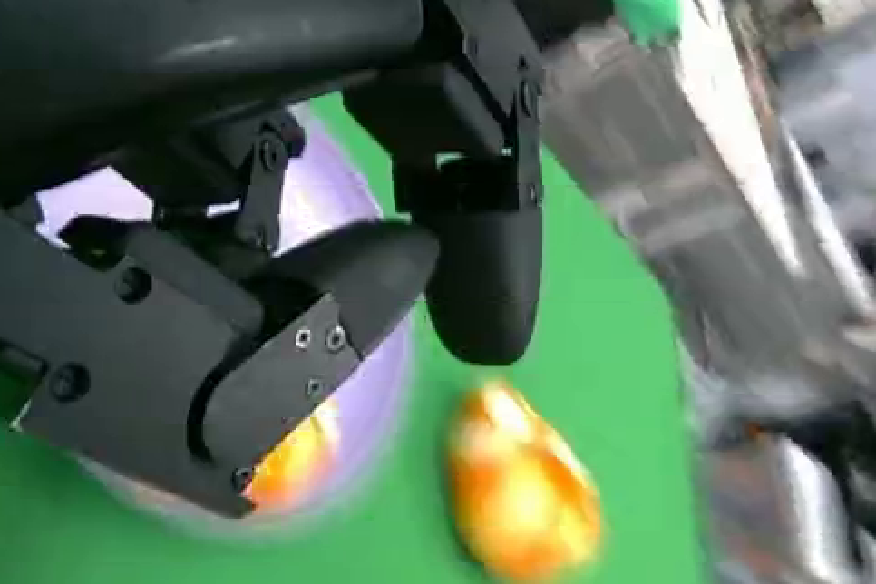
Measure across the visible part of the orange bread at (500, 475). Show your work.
Actual span ~ 10.0 cm
Edge pixels: (453, 413), (573, 572)
Apparent span = sqrt((573 - 453)**2 + (572 - 413)**2) = 199 px
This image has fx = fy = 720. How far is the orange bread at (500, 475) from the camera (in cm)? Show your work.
Distance = focal length * actual span / apparent span = 720 * 10.0 / 199 = 36.2 cm
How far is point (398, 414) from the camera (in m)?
0.360
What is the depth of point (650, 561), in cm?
50.5
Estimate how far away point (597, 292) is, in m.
0.636
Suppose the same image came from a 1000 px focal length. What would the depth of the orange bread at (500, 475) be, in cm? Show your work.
Distance = focal length * actual span / apparent span = 1000 * 10.0 / 199 = 50.3 cm
